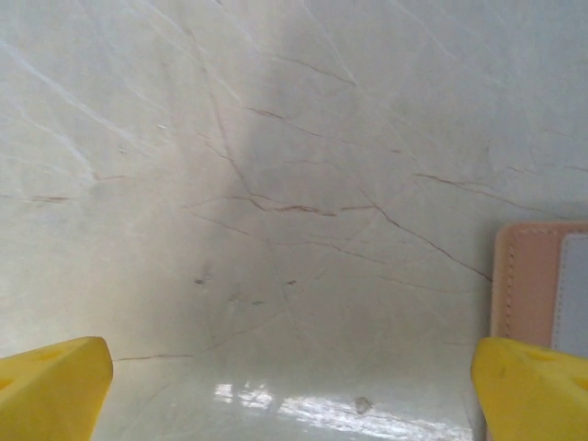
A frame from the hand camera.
Query: Could you estimate how far pixel 304,28 is from the camera in millimeters?
Result: 104 millimeters
Query: Measure pixel 500,245 to pixel 107,39, straight line. Give it in millimeters.
Result: 131 millimeters
Query: What's the distance from my viewpoint to pixel 450,149 in millimeters?
Result: 107 millimeters
Query: Compute the depth of pixel 229,175 in camera coordinates. Give it in millimeters.
Result: 106 millimeters
Query: Could you estimate how far pixel 500,245 is from the camera in millimeters?
Result: 108 millimeters
Query: If I drew a straight line from pixel 130,356 to pixel 304,28, how long would it be in millimeters?
Result: 110 millimeters
Query: So how far away from us is pixel 107,39 in this picture in millimeters?
Result: 103 millimeters
Query: how far away is pixel 345,313 from the camera in this shot
Give it in millimeters.
Result: 109 millimeters
